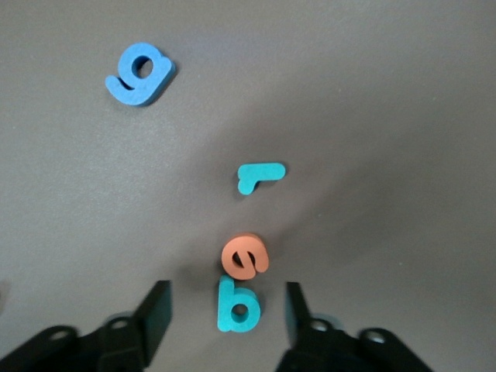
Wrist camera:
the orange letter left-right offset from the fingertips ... right 0.3 in
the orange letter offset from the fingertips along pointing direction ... 0.2 in
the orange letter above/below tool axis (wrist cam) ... up 1.1 in
